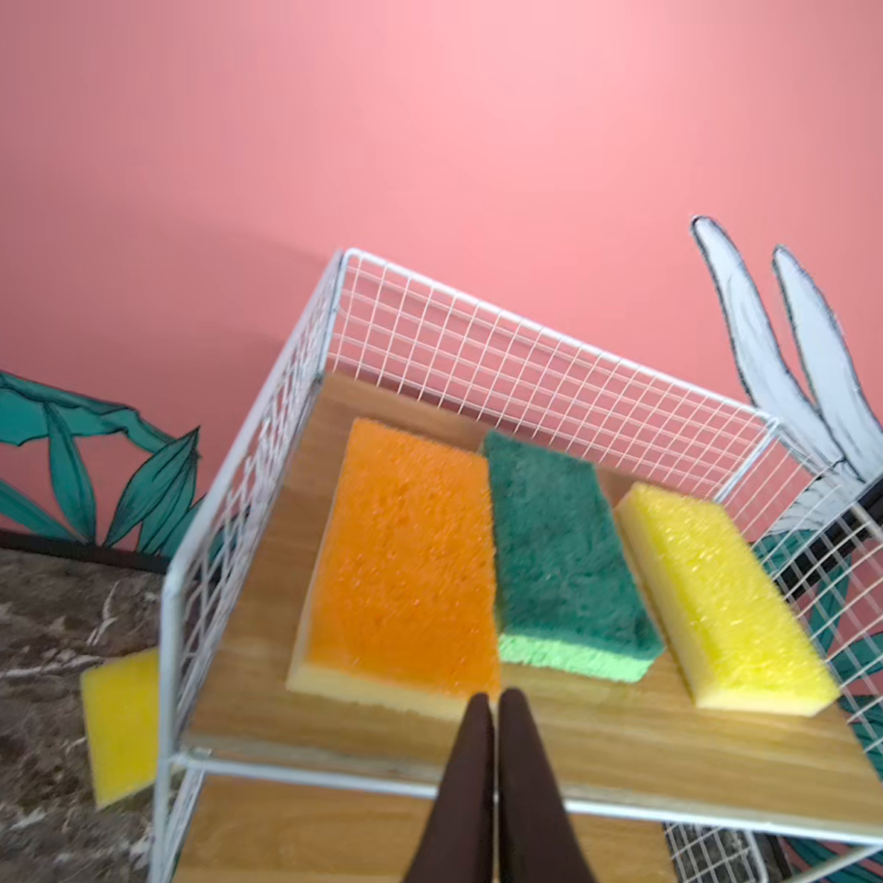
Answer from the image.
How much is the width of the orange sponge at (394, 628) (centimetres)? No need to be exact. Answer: 7 cm
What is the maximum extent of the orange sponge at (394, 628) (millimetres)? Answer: 112 mm
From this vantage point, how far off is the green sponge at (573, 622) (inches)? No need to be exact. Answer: 8 in
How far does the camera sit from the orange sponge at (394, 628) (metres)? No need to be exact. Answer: 0.17 m
